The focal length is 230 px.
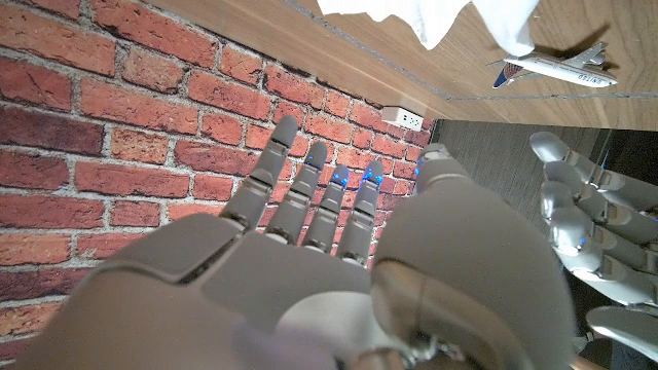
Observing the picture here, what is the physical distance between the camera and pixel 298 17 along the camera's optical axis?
1.075ft

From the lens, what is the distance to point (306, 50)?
1.472ft

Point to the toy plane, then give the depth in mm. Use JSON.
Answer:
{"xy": [556, 70], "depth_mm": 264}

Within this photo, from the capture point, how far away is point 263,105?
0.57 metres

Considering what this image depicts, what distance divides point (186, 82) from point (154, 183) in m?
0.21

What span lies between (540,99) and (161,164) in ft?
2.41

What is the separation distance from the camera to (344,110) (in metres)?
0.72

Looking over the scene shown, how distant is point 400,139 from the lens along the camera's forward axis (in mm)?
901

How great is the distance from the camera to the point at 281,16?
0.34 meters

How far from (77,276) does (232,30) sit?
55.7 centimetres

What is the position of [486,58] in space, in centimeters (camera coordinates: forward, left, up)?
(30.5, -20.5, 16.6)

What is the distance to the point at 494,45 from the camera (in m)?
0.27

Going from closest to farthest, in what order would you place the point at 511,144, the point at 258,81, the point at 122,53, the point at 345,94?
the point at 122,53 → the point at 258,81 → the point at 345,94 → the point at 511,144

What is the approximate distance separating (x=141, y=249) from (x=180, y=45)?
546 mm

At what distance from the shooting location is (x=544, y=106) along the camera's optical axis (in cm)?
41.6

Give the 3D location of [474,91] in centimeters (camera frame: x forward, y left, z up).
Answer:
(44.0, -27.2, 17.9)

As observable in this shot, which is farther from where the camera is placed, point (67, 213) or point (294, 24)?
point (67, 213)

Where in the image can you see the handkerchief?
(432, 15)
